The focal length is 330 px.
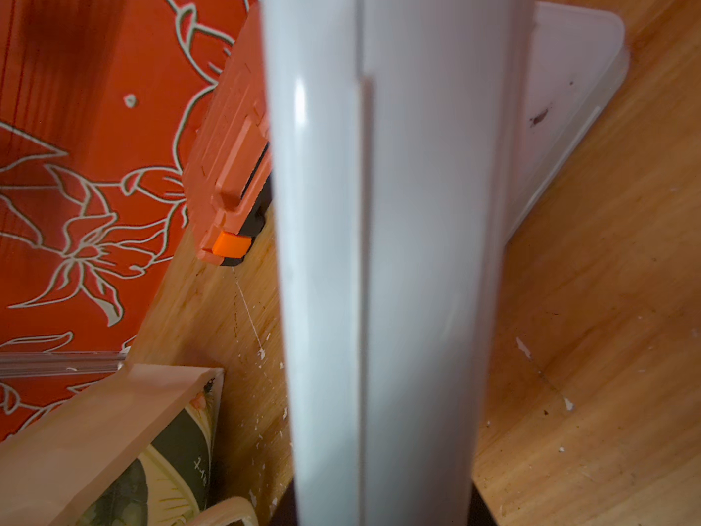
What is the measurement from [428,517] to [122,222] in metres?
0.756

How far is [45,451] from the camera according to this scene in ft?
0.971

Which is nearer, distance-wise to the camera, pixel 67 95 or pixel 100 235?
pixel 67 95

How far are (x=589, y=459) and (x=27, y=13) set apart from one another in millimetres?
690

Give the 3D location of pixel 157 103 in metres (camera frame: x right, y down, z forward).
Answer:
(-0.298, -0.231, 0.552)

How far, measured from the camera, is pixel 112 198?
628 millimetres

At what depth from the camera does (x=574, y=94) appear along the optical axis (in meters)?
0.156

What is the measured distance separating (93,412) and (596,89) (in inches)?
18.66

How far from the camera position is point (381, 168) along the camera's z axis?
0.138ft

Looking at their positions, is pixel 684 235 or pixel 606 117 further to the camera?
pixel 606 117

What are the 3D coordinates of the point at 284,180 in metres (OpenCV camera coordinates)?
(-0.008, -0.010, 0.045)

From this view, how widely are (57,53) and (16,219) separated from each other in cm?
27.8

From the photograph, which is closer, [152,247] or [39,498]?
[39,498]

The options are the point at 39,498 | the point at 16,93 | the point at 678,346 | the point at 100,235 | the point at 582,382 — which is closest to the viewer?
the point at 678,346

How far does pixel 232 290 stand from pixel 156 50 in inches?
13.39

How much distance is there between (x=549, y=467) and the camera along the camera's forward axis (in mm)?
164

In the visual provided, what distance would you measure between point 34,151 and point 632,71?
2.365 ft

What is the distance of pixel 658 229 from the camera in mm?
144

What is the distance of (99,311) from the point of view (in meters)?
0.788

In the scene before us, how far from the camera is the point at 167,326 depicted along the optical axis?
0.678 m

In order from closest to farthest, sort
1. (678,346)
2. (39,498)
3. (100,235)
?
(678,346), (39,498), (100,235)

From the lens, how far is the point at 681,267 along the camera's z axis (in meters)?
0.136

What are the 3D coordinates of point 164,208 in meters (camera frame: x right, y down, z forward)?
(-0.350, -0.096, 0.673)
